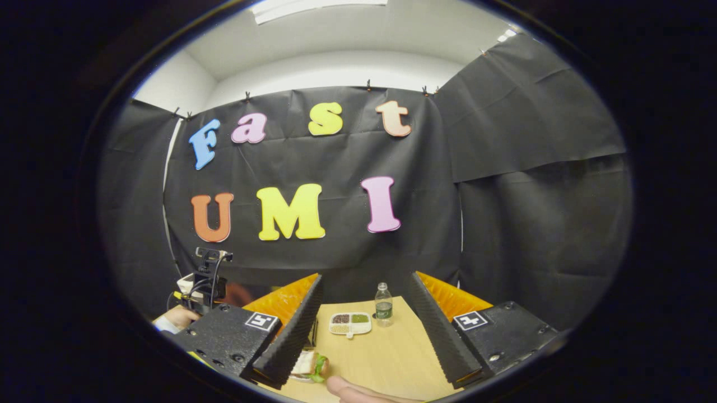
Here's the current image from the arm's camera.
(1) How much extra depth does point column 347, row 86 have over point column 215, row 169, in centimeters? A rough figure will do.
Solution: Behind point column 215, row 169, at a greater camera distance, sits point column 347, row 86, by 20 centimeters.
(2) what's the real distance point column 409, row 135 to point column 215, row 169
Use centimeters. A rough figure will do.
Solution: Measured point to point, point column 409, row 135 and point column 215, row 169 are 116 centimeters apart.
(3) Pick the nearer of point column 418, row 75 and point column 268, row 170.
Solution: From the camera's viewpoint, the closer of point column 418, row 75 and point column 268, row 170 is point column 268, row 170.
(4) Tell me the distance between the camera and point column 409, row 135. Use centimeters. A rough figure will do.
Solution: The range from the camera to point column 409, row 135 is 96 centimeters.
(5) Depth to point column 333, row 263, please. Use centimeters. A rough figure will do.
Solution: The camera's distance to point column 333, row 263 comes out to 86 centimeters.
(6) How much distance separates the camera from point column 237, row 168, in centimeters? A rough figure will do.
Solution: The distance from the camera to point column 237, row 168 is 82 centimeters.
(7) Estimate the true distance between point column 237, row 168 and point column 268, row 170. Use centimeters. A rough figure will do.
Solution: Between point column 237, row 168 and point column 268, row 170, the distance is 20 centimeters.
